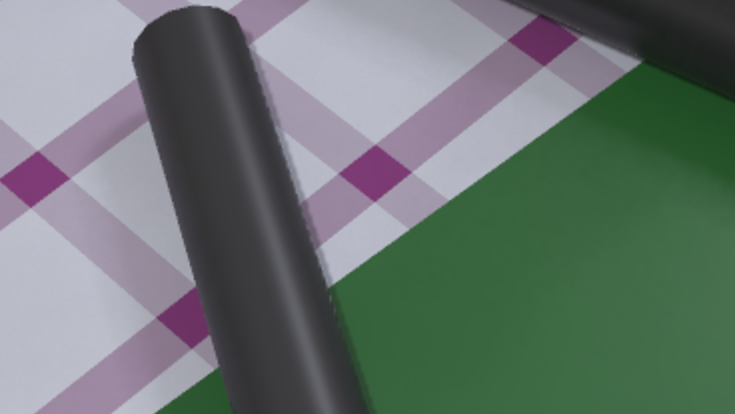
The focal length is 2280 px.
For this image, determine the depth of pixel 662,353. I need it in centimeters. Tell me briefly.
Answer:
Pixel 662,353 sits 45.3 centimeters from the camera.
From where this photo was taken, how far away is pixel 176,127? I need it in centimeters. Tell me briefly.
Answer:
In this image, the depth of pixel 176,127 is roughly 46.4 centimeters.
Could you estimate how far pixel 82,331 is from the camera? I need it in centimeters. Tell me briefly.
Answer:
The z-distance from the camera to pixel 82,331 is 46.3 centimeters.
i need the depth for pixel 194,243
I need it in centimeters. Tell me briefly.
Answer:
From where the picture was taken, pixel 194,243 is about 45.1 centimeters away.
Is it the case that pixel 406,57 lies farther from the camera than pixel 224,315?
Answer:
Yes.
